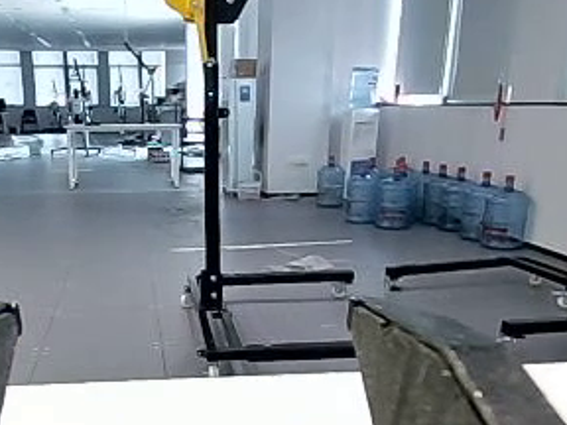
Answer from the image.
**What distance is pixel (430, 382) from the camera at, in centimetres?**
7.6

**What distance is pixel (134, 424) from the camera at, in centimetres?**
41.1

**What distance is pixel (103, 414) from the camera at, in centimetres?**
42.2

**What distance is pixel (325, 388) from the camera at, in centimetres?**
49.1

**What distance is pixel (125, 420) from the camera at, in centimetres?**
41.6

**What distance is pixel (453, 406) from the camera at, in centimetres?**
7.1

